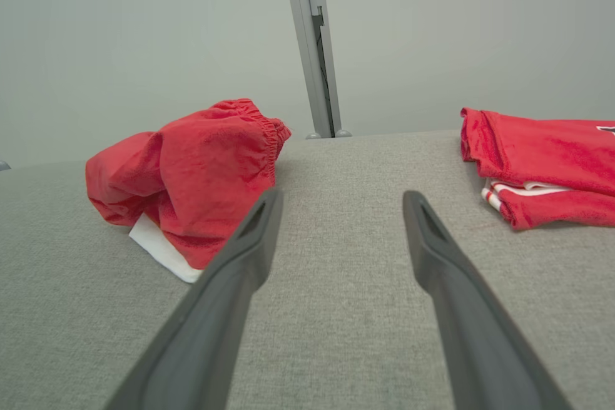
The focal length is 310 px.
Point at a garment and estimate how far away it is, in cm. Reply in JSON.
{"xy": [188, 174], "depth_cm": 19.6}
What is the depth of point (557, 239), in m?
0.22
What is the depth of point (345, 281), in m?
0.20
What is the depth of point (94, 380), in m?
0.17
